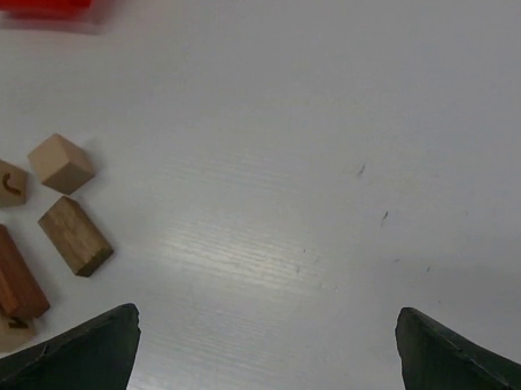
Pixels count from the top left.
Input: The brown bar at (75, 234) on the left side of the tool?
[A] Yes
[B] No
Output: [A]
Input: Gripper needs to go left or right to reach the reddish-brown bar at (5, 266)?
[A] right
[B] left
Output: [B]
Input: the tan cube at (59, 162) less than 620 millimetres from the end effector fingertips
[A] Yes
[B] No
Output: [A]
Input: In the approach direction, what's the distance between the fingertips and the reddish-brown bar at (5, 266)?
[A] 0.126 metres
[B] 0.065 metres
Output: [A]
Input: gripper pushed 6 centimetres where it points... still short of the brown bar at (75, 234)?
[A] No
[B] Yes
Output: [B]
